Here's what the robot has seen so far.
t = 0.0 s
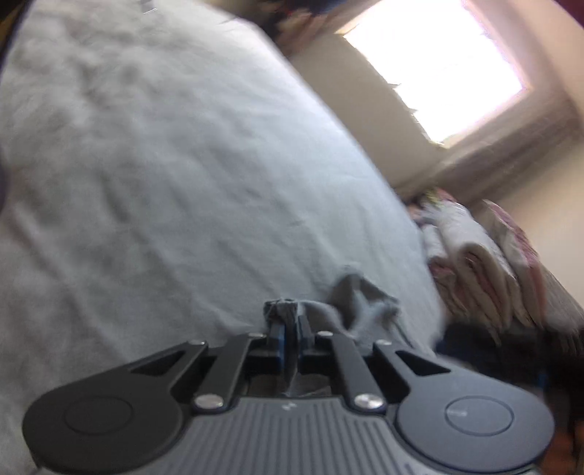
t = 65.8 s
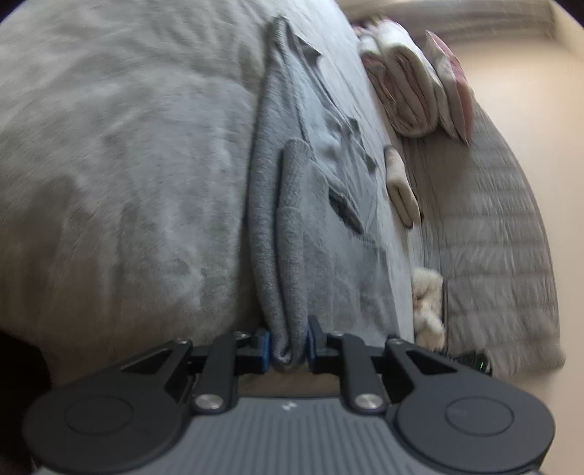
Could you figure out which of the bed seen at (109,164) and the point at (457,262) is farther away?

The point at (457,262)

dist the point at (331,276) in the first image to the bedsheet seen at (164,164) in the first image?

19.9 cm

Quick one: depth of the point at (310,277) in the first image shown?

25.7 cm

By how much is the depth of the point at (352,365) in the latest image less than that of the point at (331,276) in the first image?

21.4 cm

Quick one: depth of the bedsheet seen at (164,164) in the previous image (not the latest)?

17.9 cm

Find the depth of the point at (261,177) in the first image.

28.6 cm

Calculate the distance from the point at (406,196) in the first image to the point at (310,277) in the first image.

209.9 cm

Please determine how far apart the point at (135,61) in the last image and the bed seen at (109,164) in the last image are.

6.5 cm

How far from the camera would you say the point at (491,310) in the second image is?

77.8 cm

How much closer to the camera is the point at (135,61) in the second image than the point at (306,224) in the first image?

21.1 cm

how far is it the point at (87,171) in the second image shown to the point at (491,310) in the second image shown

109.6 cm

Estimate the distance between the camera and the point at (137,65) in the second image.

10.1 cm

